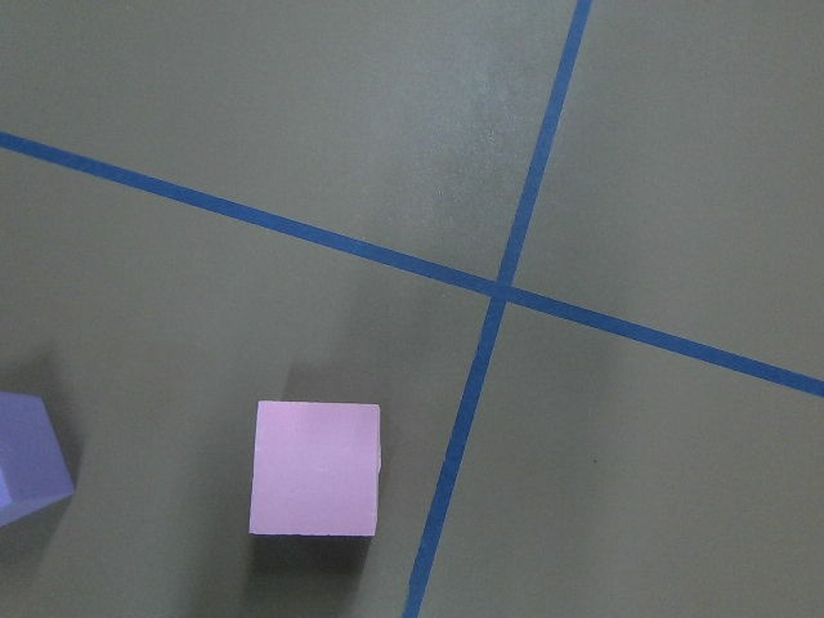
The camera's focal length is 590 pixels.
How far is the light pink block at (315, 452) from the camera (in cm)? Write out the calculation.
Physical size: about 6.2 cm
Edge pixels: (313, 535), (317, 404)
Size in pixels = sqrt((317 - 313)^2 + (535 - 404)^2) = 131 px
Depth = focal length * physical size / size in pixels = 590 * 6.2 / 131 = 27.9 cm
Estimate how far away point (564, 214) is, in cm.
38.9
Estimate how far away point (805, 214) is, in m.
0.40
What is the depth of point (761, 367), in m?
0.37
